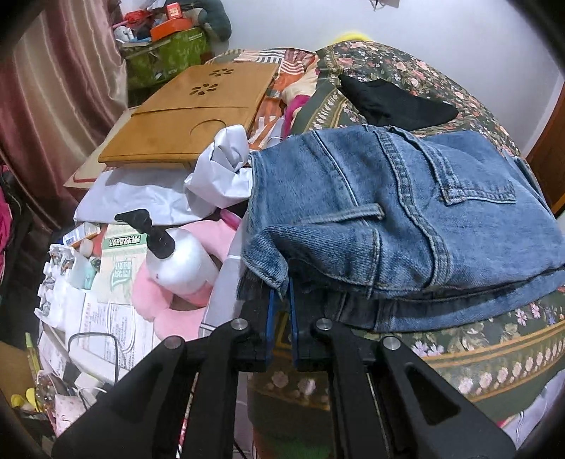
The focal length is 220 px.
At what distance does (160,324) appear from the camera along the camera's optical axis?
0.791 ft

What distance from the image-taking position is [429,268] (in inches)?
3.52

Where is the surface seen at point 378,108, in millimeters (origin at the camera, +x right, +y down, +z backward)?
(186, -234, -348)

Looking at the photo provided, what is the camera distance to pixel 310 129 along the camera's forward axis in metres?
0.247

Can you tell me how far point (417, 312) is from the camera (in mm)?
114

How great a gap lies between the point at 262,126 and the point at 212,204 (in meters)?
0.211

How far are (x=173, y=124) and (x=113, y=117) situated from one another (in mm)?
1078

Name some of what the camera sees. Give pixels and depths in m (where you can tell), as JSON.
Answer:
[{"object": "back pocket", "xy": [478, 171]}, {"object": "wooden lap tray", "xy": [187, 117], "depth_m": 0.372}, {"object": "pink cushion", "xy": [166, 302], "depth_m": 0.265}, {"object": "pump bottle", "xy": [177, 258], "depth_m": 0.200}, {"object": "black garment", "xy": [396, 102], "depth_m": 0.381}]

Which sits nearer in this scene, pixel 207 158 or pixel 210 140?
pixel 207 158

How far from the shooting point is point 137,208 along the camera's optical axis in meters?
0.353

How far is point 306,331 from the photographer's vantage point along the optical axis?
7.3cm

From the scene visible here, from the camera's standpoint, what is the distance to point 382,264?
0.095 meters

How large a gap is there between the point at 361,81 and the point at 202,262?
1.858 feet

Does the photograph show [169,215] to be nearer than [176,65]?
Yes

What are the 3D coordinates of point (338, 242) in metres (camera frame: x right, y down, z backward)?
(0.026, 0.007, -0.100)

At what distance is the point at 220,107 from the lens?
0.387 m

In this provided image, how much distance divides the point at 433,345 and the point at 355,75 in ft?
2.012

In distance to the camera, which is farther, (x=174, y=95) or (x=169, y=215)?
(x=174, y=95)
